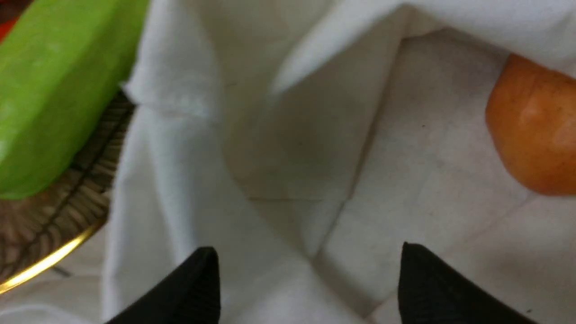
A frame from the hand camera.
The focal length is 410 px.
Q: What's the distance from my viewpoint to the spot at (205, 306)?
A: 0.092 metres
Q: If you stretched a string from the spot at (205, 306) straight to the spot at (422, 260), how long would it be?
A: 0.051 metres
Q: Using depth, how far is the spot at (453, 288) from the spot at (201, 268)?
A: 0.053 metres
